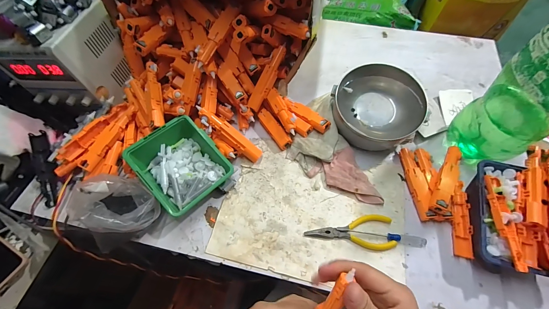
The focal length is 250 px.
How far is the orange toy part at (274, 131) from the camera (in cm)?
45.1
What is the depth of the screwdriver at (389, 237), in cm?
37.0
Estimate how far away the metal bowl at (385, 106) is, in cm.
43.4
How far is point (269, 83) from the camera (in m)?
0.438
